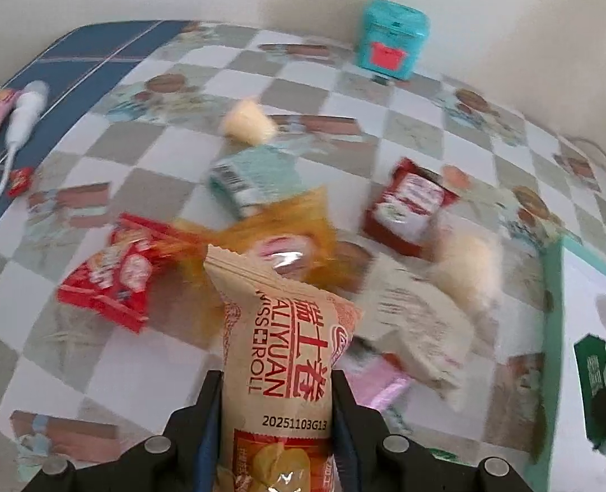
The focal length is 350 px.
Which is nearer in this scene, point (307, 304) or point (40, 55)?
point (307, 304)

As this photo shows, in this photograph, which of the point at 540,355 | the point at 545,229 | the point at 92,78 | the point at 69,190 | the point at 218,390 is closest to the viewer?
the point at 218,390

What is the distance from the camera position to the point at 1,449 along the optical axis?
0.137 meters

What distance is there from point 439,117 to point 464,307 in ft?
0.832

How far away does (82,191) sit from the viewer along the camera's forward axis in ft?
0.846

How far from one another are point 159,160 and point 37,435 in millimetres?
244

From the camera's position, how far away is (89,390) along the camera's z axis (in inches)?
6.93

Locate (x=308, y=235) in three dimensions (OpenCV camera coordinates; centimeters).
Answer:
(0.4, -0.6, 20.5)

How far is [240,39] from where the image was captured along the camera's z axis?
421 mm

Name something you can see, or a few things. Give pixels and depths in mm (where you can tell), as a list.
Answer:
- small red box [408, 202]: 255 mm
- red packet [111, 277]: 179 mm
- teal box [391, 40]: 353 mm
- jelly cup [248, 123]: 277 mm
- biscuit pack [601, 384]
- yellow packet [290, 238]: 200 mm

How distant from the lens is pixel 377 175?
300mm

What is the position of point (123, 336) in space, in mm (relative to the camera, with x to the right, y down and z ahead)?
(-118, 57, 199)

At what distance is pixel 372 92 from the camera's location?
1.237ft

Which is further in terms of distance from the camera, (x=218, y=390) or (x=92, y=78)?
(x=92, y=78)

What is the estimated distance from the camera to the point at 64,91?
1.124 feet

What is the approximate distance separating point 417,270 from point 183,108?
27.4cm

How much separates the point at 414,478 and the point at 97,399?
0.653ft

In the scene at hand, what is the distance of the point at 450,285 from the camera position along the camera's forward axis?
0.218 meters
